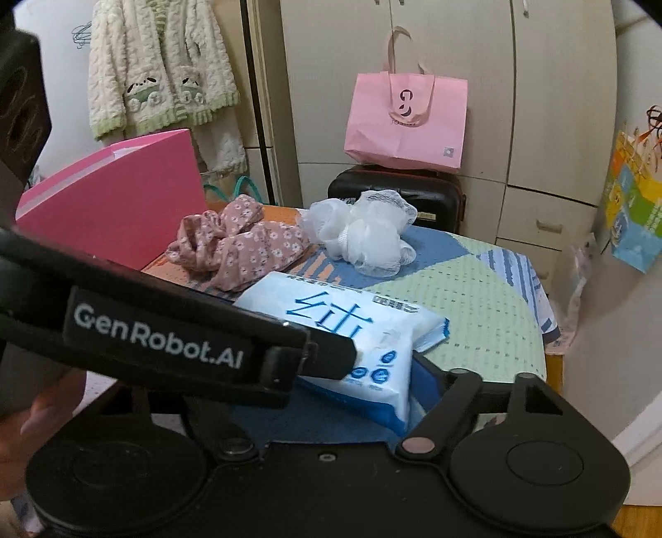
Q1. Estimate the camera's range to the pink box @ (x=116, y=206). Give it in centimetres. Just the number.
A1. 22.2

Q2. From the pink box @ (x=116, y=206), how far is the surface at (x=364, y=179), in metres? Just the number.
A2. 0.669

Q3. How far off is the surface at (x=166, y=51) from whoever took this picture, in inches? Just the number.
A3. 28.2

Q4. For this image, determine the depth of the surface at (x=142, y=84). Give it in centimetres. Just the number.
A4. 70.1

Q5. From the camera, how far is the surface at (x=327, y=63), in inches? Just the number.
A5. 30.3

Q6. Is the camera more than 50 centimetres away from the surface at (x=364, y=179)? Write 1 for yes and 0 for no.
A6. 1

